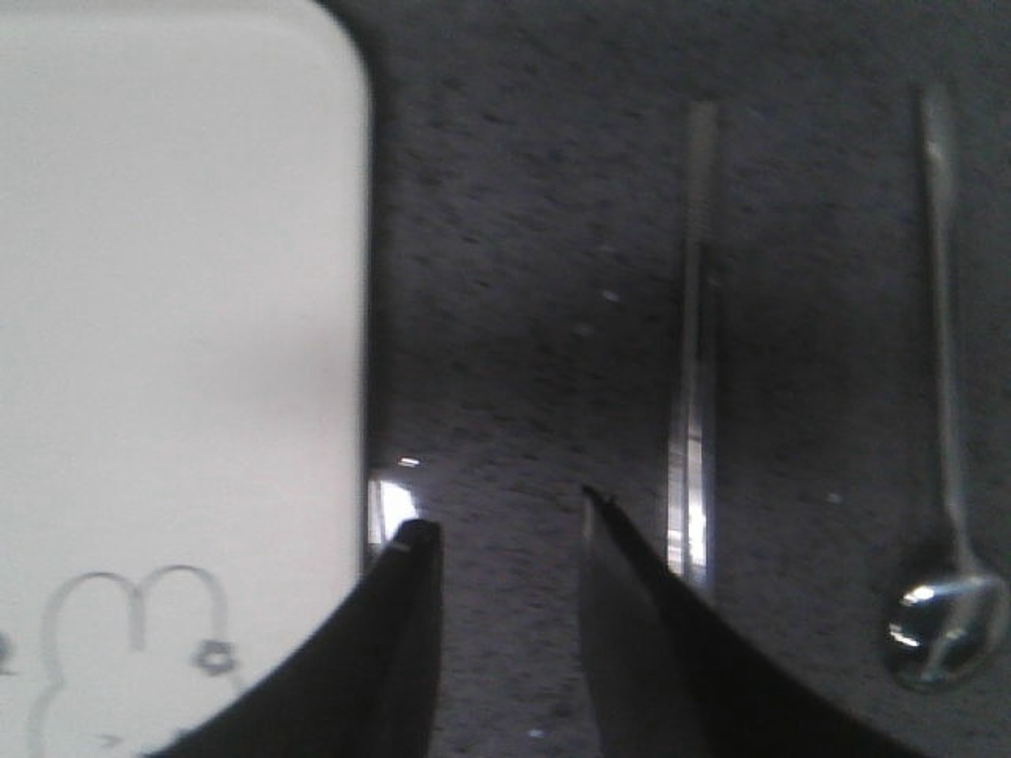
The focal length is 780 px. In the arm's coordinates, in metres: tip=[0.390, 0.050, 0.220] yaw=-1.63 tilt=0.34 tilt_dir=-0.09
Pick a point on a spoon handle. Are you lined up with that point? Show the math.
Spoon handle: at (935, 101)
Spot straight below the gripper: (514, 464)
Offset right in the picture ≈ 0.124 m
Offset up in the picture ≈ 0.101 m
Picture right, in the arm's axes = (cos(yaw), sin(yaw)) = (cos(-1.63), sin(-1.63)) = (-0.059, -0.998)
Picture up, in the arm's axes = (-sin(yaw), cos(yaw)) = (0.998, -0.059)
Move = offset right · picture right + offset up · picture up = 0.124 · (-0.059, -0.998) + 0.101 · (0.998, -0.059) = (0.093, -0.130) m
Goal = tip + move = (0.390, 0.050) + (0.093, -0.130) = (0.483, -0.080) m
Length of the move = √(0.093² + (-0.130)²) = 0.160 m
Lined up (within 0.02 m)? 0.160 ≥ 0.02, so no
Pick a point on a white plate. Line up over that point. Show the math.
White plate: at (184, 141)
Spot straight below the gripper: (514, 464)
Offset right in the picture ≈ -0.087 m
Offset up in the picture ≈ 0.092 m
Picture right, in the arm's axes = (cos(yaw), sin(yaw)) = (cos(-1.63), sin(-1.63)) = (-0.059, -0.998)
Picture up, in the arm's axes = (-sin(yaw), cos(yaw)) = (0.998, -0.059)
Move = offset right · picture right + offset up · picture up = -0.087 · (-0.059, -0.998) + 0.092 · (0.998, -0.059) = (0.097, 0.081) m
Goal = tip + move = (0.390, 0.050) + (0.097, 0.081) = (0.487, 0.131) m
Length of the move = √(0.097² + 0.081²) = 0.126 m
Already lined up (within 0.02 m)? 0.126 ≥ 0.02, so no
